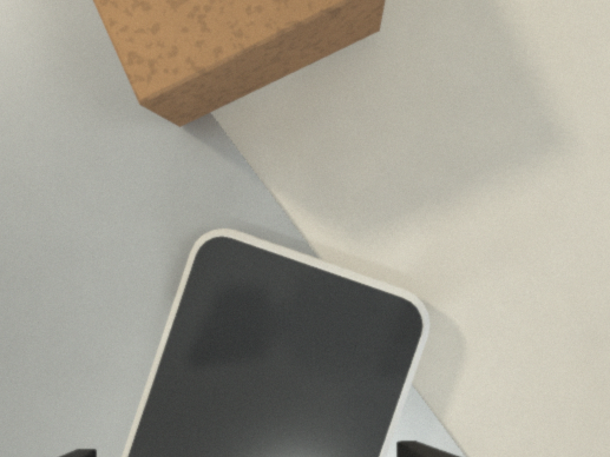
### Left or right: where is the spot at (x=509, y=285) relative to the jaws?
Right for the spot at (x=509, y=285).

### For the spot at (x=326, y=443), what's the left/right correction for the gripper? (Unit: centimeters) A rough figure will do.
About 2 centimeters right.

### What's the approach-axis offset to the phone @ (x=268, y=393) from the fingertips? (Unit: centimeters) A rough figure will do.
That'd be 4 centimeters.

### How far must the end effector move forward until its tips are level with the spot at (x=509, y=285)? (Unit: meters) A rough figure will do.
Around 0.04 meters forward.

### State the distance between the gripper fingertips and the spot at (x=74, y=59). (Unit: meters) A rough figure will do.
0.12 meters.

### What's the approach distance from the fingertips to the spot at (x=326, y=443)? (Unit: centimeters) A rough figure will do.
Approx. 4 centimeters.

